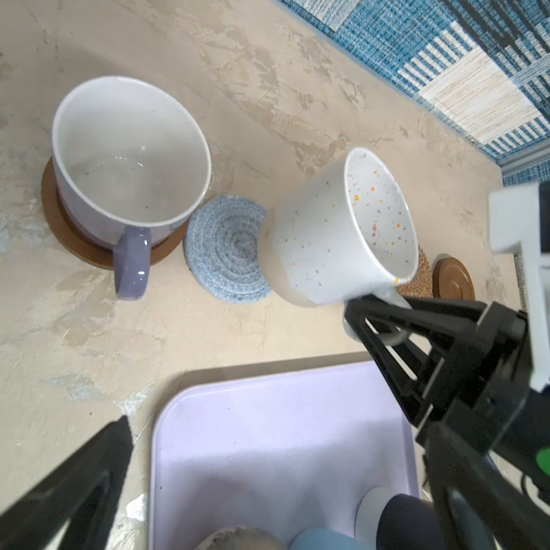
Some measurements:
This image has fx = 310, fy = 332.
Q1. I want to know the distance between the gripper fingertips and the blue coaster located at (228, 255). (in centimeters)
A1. The gap is 21.8 centimeters.

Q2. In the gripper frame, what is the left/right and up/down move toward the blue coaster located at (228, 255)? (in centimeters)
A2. Shift 4.4 centimeters to the left and 3.8 centimeters down.

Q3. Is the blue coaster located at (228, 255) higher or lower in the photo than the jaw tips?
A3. In the photo, the blue coaster located at (228, 255) appears higher than the jaw tips.

